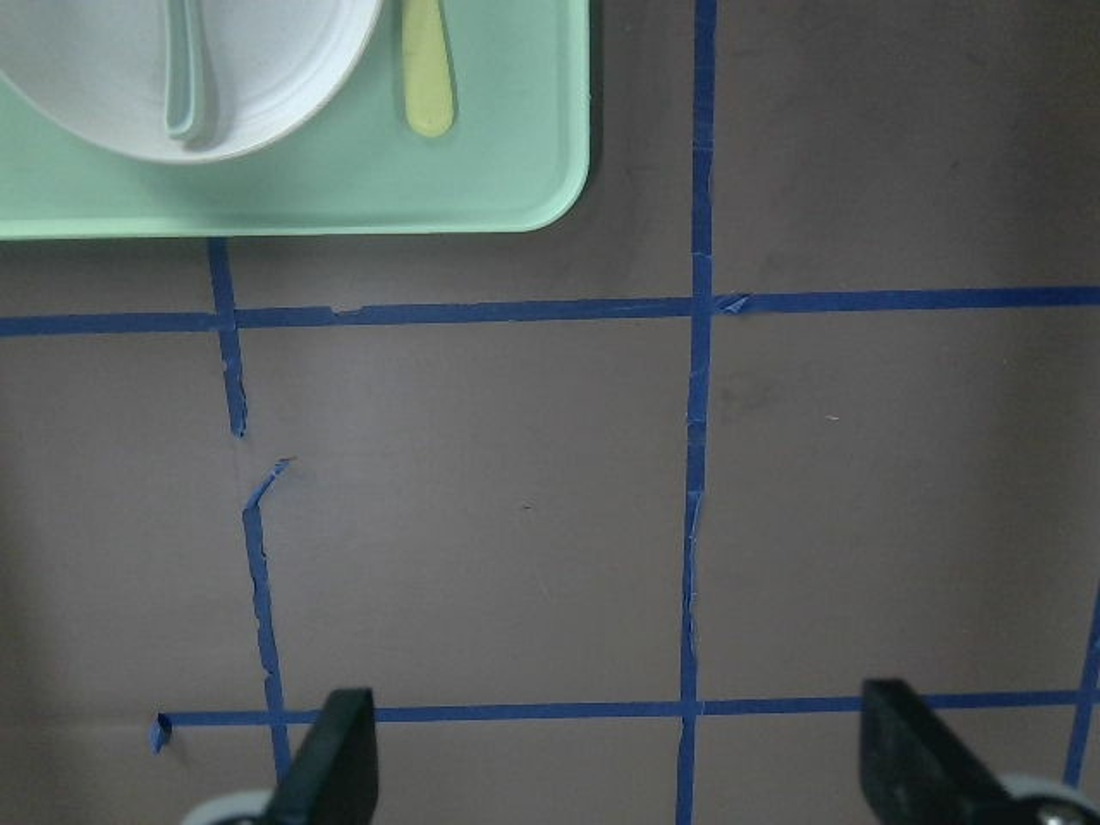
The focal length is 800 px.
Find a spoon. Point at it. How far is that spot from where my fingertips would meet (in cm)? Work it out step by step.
Where the fingertips would meet: at (613, 702), depth ≈ 16.0 cm
Spoon: at (430, 95), depth ≈ 37.7 cm
Ahead = object depth − fingertip depth = 37.7 − 16.0 = 21.7 cm
Right of the fingertips ≈ -7.0 cm
Down from the fingertips ≈ -20.9 cm
Total distance = √(ahead² + right² + down²) = √(21.7² + (-7.0)² + (-20.9)²) = 30.9 cm
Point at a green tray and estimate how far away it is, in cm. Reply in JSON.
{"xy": [353, 171], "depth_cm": 38.9}
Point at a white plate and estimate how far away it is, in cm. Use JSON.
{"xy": [81, 59], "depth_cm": 37.0}
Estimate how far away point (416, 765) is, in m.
0.49
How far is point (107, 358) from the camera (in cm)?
41.4
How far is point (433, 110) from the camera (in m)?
0.38
